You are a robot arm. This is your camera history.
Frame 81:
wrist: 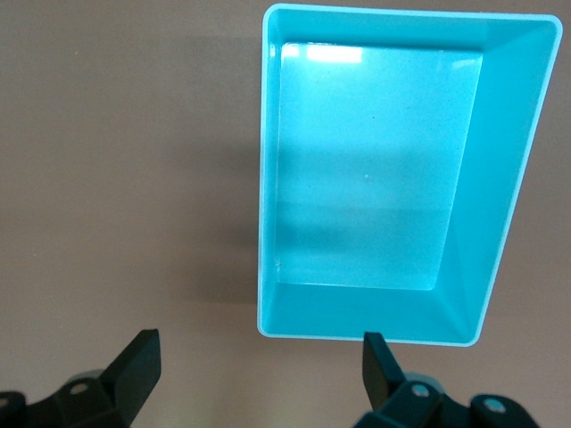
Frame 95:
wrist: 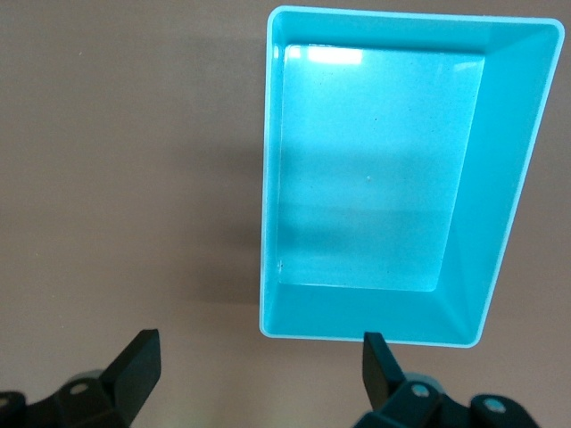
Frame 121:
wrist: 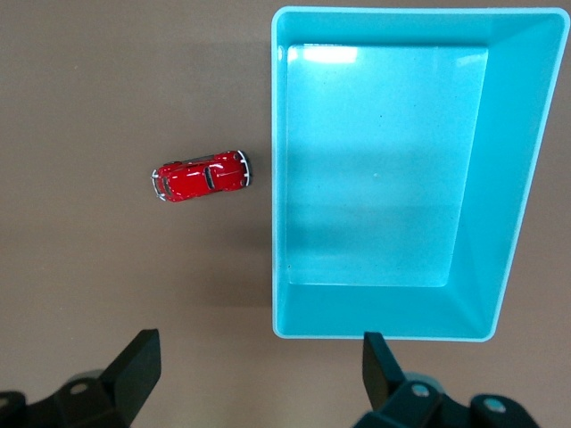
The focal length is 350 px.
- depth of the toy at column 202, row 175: 15.0 inches.
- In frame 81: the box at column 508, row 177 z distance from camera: 12.9 inches.
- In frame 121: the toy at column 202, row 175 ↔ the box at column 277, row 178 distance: 3.9 inches.
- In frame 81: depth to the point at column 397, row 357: 19.8 inches.
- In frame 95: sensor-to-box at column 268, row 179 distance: 12.7 inches.
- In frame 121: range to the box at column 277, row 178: 13.0 inches.
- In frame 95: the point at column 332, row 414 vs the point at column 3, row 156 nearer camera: The point at column 3, row 156.
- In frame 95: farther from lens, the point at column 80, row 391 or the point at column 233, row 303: The point at column 233, row 303.
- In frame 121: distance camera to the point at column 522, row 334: 19.2 inches.
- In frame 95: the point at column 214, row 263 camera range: 18.2 inches.
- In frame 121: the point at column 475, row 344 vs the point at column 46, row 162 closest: The point at column 46, row 162.
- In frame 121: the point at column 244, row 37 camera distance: 14.8 inches.
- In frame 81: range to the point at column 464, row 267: 15.6 inches.
